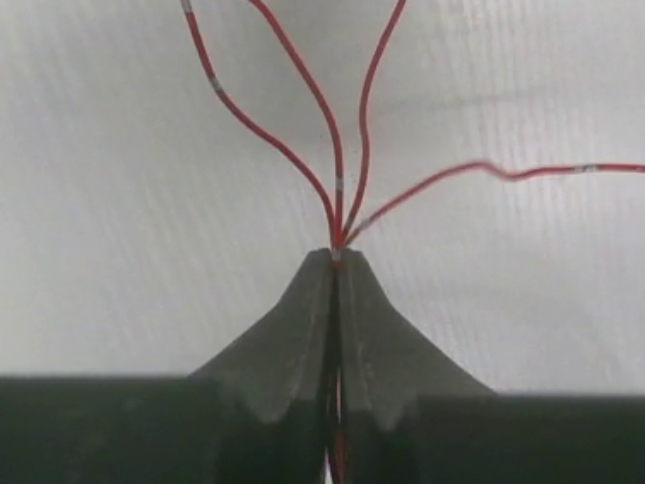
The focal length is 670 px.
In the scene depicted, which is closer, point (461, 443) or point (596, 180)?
point (461, 443)

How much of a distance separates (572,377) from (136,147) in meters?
0.157

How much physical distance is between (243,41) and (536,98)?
8.3 cm

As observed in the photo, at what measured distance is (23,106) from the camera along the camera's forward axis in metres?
0.192

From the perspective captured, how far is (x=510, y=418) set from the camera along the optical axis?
33 mm

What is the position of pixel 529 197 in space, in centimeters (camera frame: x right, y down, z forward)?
(6.1, -1.3, 19.6)

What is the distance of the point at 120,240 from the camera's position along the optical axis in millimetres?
209

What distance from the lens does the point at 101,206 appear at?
204mm

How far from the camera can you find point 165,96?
18.9cm

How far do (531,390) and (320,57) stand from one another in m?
0.130

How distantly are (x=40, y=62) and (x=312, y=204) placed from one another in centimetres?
8.7

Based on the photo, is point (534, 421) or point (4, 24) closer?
point (534, 421)

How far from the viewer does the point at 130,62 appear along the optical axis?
18.5cm

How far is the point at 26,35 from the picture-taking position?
0.183 metres

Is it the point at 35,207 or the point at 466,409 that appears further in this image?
the point at 35,207

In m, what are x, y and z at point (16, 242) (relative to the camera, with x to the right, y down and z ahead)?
(-0.096, 0.000, 0.211)

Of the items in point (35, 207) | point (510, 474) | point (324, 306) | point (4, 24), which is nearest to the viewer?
point (510, 474)

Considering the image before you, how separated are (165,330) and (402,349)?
0.145 m

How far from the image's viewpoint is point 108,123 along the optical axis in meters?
0.193

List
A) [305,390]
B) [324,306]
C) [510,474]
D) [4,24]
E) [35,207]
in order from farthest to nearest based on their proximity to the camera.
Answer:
[35,207]
[4,24]
[324,306]
[305,390]
[510,474]

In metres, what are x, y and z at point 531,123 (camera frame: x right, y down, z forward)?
(0.059, -0.034, 0.186)

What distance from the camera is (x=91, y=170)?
199 mm

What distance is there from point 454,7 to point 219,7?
0.063 meters
